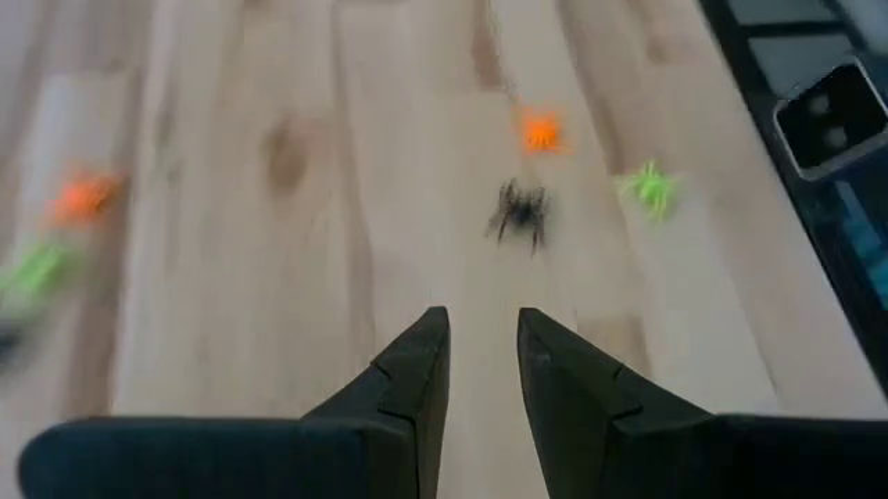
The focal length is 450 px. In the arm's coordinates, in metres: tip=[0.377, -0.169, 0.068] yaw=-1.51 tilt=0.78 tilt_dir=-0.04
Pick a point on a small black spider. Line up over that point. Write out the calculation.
Small black spider: pixel (522, 208)
Where the gripper would land: (453, 381)
Offset right in the picture ≈ 0.032 m
Offset up in the picture ≈ 0.080 m
Picture right, in the arm's axes = (cos(yaw), sin(yaw)) = (cos(-1.51), sin(-1.51)) = (0.061, -0.998)
Picture up, in the arm's axes = (-sin(yaw), cos(yaw)) = (0.998, 0.061)
Move = offset right * picture right + offset up * picture up = 0.032 * (0.061, -0.998) + 0.080 * (0.998, 0.061) = (0.082, -0.027) m
New position = tip + move = (0.377, -0.169) + (0.082, -0.027) = (0.459, -0.196) m
Distance to move = sqrt(0.082^2 + (-0.027)^2) = 0.086 m
Already lined up (within 0.02 m)? 0.086 >= 0.02, so no
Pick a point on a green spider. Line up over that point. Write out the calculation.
Green spider: pixel (648, 185)
Where the gripper would land: (453, 381)
Offset right in the picture ≈ 0.098 m
Offset up in the picture ≈ 0.097 m
Picture right, in the arm's axes = (cos(yaw), sin(yaw)) = (cos(-1.51), sin(-1.51)) = (0.061, -0.998)
Picture up, in the arm's axes = (-sin(yaw), cos(yaw)) = (0.998, 0.061)
Move = offset right * picture right + offset up * picture up = 0.098 * (0.061, -0.998) + 0.097 * (0.998, 0.061) = (0.103, -0.092) m
New position = tip + move = (0.377, -0.169) + (0.103, -0.092) = (0.480, -0.261) m
Distance to move = sqrt(0.103^2 + (-0.092)^2) = 0.138 m
Already lined up (within 0.02 m)? 0.138 >= 0.02, so no
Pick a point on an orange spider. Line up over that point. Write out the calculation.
Orange spider: pixel (88, 193)
Where the gripper would land: (453, 381)
Offset right in the picture ≈ -0.159 m
Offset up in the picture ≈ 0.074 m
Picture right, in the arm's axes = (cos(yaw), sin(yaw)) = (cos(-1.51), sin(-1.51)) = (0.061, -0.998)
Picture up, in the arm's axes = (-sin(yaw), cos(yaw)) = (0.998, 0.061)
Move = offset right * picture right + offset up * picture up = -0.159 * (0.061, -0.998) + 0.074 * (0.998, 0.061) = (0.064, 0.163) m
New position = tip + move = (0.377, -0.169) + (0.064, 0.163) = (0.441, -0.006) m
Distance to move = sqrt(0.064^2 + 0.163^2) = 0.175 m
Already lined up (within 0.02 m)? 0.175 >= 0.02, so no
